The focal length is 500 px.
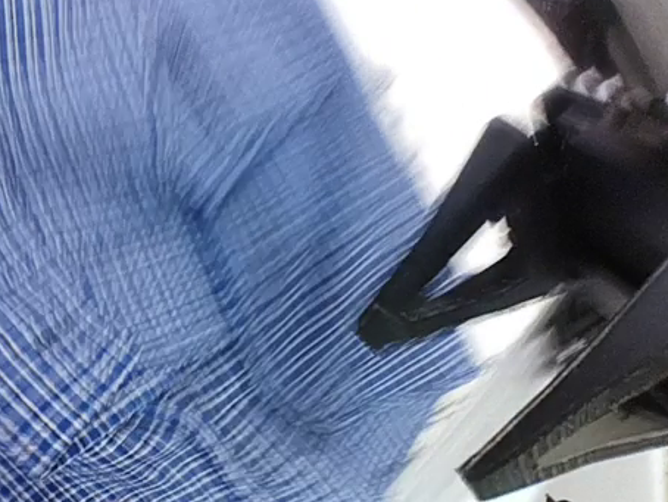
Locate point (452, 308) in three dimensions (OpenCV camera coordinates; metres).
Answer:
(0.039, 0.019, 0.160)

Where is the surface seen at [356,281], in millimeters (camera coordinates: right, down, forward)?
(11, 15, 241)

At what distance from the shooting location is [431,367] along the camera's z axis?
0.906 ft

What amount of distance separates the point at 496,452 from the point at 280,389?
0.12 meters

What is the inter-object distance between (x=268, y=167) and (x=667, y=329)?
0.18 metres

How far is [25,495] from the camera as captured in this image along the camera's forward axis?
0.443 ft

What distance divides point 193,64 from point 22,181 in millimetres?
94

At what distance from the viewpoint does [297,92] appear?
248 millimetres

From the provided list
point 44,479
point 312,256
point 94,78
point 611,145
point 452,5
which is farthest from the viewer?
point 452,5

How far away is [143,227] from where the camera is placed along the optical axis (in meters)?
0.18

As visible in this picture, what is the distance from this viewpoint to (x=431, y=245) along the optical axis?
0.483 ft

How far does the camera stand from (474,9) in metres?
0.40

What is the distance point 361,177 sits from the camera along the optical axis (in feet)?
0.86

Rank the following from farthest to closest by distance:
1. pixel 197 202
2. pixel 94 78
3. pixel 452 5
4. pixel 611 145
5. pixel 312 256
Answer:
1. pixel 452 5
2. pixel 312 256
3. pixel 197 202
4. pixel 94 78
5. pixel 611 145

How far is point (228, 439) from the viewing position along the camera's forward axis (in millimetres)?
191

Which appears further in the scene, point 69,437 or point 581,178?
point 69,437

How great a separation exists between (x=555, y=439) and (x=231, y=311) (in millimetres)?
139

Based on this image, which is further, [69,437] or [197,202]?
[197,202]

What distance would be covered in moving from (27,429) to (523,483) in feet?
0.52

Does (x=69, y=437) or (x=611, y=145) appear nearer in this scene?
(x=611, y=145)

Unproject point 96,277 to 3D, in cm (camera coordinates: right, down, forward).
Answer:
(-8.8, 0.9, 16.9)

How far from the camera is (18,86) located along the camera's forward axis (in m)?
0.15

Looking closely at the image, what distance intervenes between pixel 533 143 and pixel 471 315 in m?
0.06
